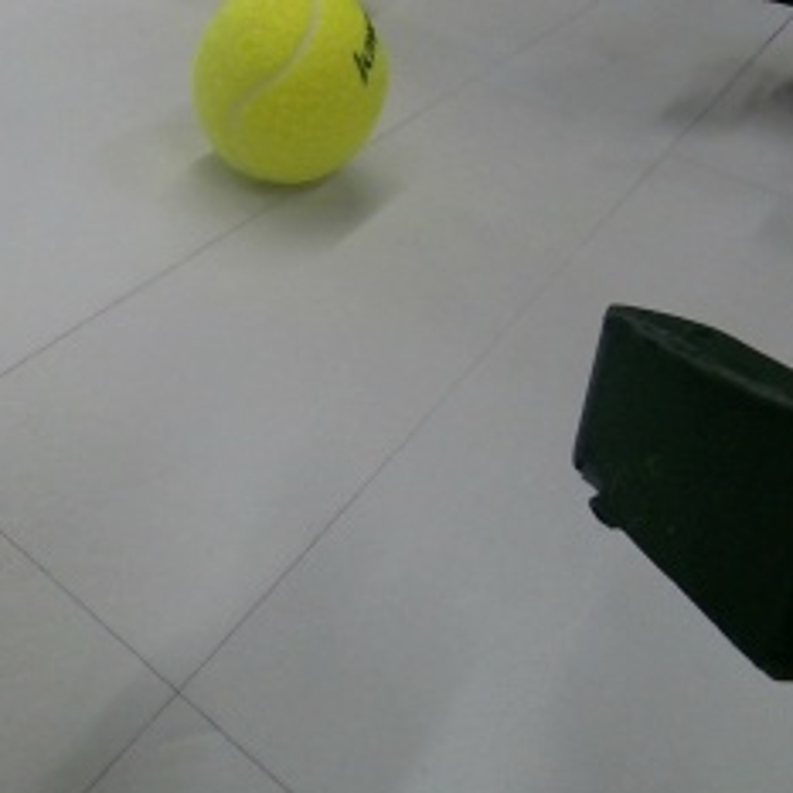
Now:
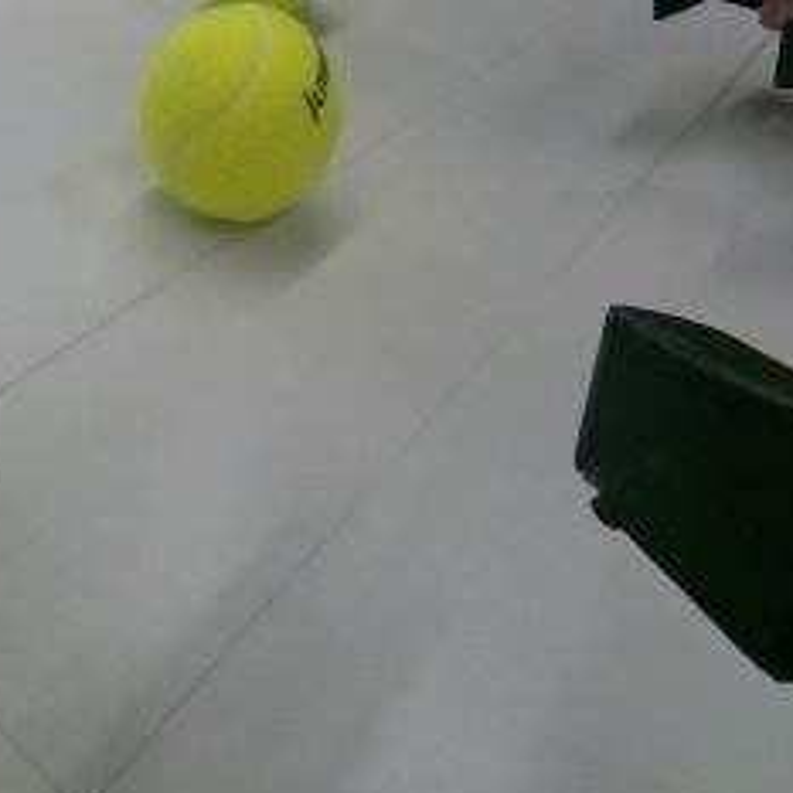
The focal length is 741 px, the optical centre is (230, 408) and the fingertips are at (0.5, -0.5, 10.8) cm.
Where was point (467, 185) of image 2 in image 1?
[502, 155]
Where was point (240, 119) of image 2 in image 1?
[295, 78]
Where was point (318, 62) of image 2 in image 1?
[366, 27]
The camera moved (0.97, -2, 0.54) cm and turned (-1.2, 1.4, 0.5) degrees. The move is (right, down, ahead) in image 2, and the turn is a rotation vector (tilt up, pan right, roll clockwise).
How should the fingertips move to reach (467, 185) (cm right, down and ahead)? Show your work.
In image 1: (502, 155)
Lens distortion: small
Corrected for the turn = (502, 155) rotated by (1.2, -1.4, -0.5) degrees = (481, 138)
Shift in y = 138 - 185 = -47 px
Pixels from centre = 138 - 408 = -270 px
Depth = (focal length × move down - pixels from centre × move ahead) / shift = (741 × (-2) - (-270) × 0.54) / (-47) = (-1482 - (-145.8)) / (-47) = -1336.2 / (-47) = 28.4 cm
Right of the camera = (x - centre x) × depth / focal length = (467 - 230) × 28.4 / 741 = 9.1 cm
Down from the camera = (y - centre y) × depth / focal length = (185 - 408) × 28.4 / 741 = -8.5 cm
From the fingertips = (right, down, depth) - fingertips = (9.1, -8.5, 28.4) - (0.5, -0.5, 10.8) = (8.6, -8.0, 17.6) cm
Would closing now pinch that exact spot? no
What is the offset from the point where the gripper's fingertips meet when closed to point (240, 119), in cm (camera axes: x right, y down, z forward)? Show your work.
In image 1: (295, 78)
Lens distortion: small
Corrected for the turn = (295, 78) rotated by (1.2, -1.4, -0.5) degrees = (274, 59)
Shift in y = 59 - 119 = -60 px
Pixels from centre = 59 - 408 = -349 px
Depth = (focal length × move down - pixels from centre × move ahead) / shift = (741 × (-2) - (-349) × 0.54) / (-60) = (-1482 - (-188.46)) / (-60) = -1293.54 / (-60) = 21.6 cm
Right of the camera = (x - centre x) × depth / focal length = (240 - 230) × 21.6 / 741 = 0.3 cm
Down from the camera = (y - centre y) × depth / focal length = (119 - 408) × 21.6 / 741 = -8.4 cm
From the fingertips = (right, down, depth) - fingertips = (0.3, -8.4, 21.6) - (0.5, -0.5, 10.8) = (-0.2, -7.9, 10.8) cm
Would closing now pinch that exact spot? no
